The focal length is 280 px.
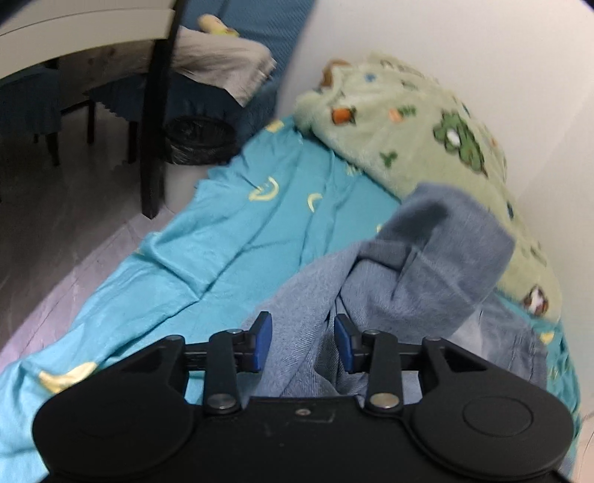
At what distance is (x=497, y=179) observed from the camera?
584mm

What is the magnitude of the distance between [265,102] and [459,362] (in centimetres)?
94.0

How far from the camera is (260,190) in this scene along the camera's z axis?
1.244ft

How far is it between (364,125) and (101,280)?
714 millimetres

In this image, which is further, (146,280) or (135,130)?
(135,130)

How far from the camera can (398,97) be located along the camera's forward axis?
548mm

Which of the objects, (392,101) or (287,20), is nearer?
(392,101)

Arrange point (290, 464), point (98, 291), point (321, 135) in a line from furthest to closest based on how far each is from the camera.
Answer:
point (321, 135) → point (98, 291) → point (290, 464)

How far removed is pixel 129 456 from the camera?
0.114 ft

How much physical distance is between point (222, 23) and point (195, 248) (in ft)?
3.33

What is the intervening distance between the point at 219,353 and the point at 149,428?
0.04 meters

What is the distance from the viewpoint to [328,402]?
0.06m

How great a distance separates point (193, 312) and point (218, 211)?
0.457 feet

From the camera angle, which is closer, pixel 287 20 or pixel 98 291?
pixel 98 291

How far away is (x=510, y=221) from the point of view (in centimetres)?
57.6

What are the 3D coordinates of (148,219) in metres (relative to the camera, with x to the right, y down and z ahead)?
(-0.469, -0.109, 0.740)

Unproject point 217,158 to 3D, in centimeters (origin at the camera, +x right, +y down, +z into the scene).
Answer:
(-22.9, -25.6, 68.1)

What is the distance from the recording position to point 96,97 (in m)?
0.64

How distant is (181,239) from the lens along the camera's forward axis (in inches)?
10.82

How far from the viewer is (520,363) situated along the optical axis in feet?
1.07

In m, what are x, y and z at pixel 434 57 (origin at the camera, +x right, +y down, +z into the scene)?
(0.500, -0.753, 0.762)

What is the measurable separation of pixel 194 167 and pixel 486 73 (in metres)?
1.12

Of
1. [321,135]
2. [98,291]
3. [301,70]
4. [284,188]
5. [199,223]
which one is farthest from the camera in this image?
[301,70]
